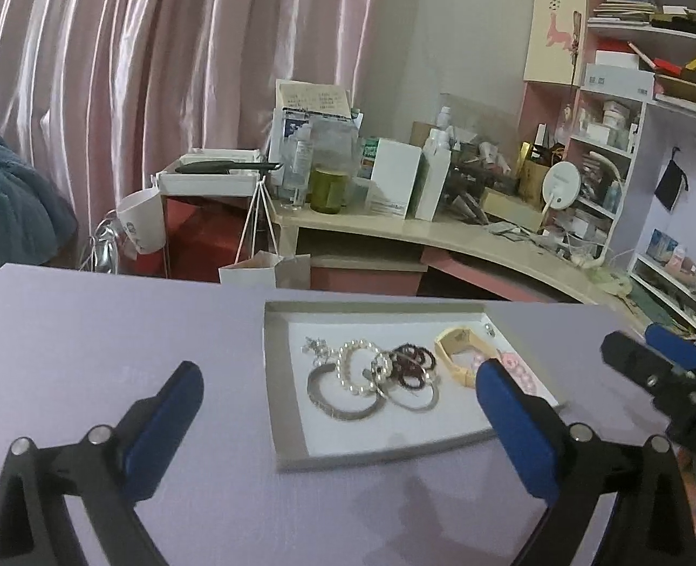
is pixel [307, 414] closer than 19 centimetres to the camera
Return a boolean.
false
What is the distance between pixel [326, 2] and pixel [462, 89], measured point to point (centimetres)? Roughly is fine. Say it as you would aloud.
fifty-seven centimetres
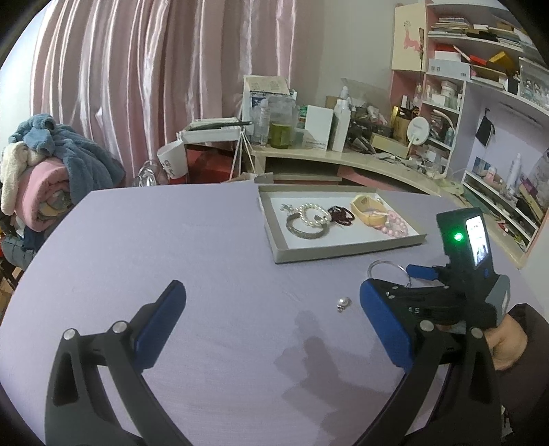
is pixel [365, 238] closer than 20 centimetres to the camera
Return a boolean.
false
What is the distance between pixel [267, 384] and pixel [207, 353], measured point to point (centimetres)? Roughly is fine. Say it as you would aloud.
seven centimetres
